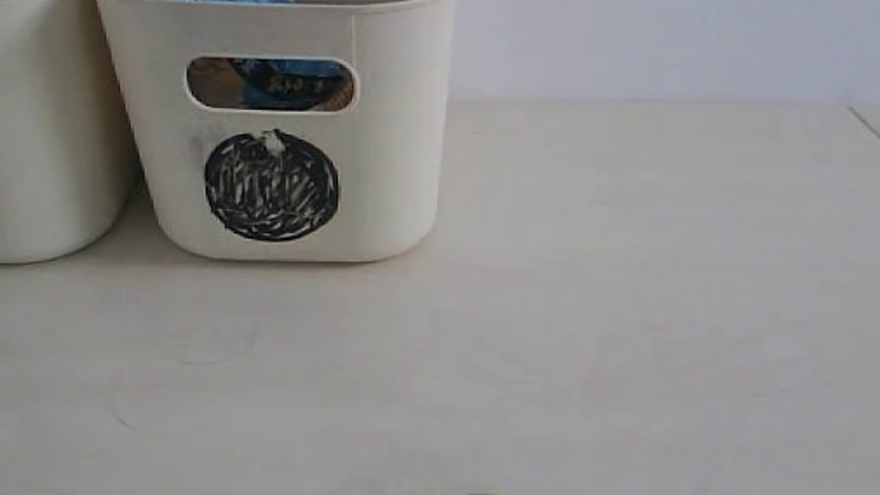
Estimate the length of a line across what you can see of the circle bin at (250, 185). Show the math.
Real size: about 15.6 cm
Opposite edges: (126, 103), (446, 103)
Size in the image = 446 - 126 = 320 px
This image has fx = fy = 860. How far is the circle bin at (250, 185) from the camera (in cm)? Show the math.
Distance = focal length * real size / size in the image = 860 * 15.6 / 320 = 41.9 cm
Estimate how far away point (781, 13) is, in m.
0.63
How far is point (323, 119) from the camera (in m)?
0.41
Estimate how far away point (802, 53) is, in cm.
65.4
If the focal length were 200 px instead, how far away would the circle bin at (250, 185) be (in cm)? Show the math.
Distance = focal length * real size / size in the image = 200 * 15.6 / 320 = 9.8 cm
